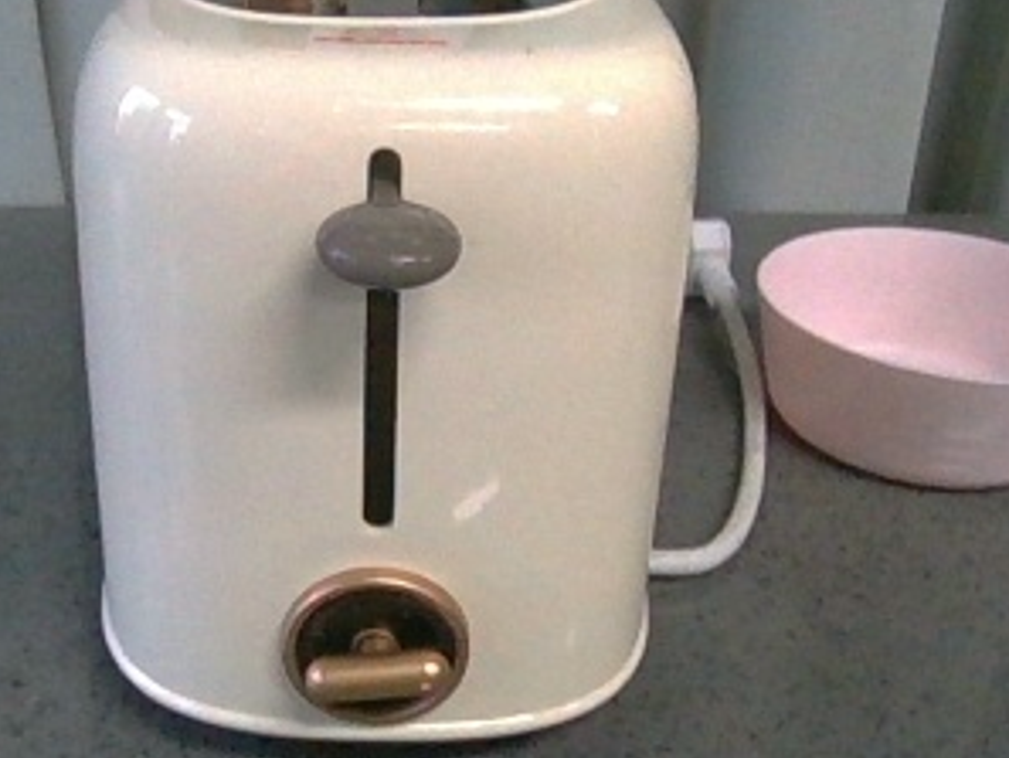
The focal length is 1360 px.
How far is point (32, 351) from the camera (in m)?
0.515
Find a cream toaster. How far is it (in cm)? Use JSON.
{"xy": [385, 226], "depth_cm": 22.6}
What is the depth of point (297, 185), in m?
0.247
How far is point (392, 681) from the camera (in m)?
0.282
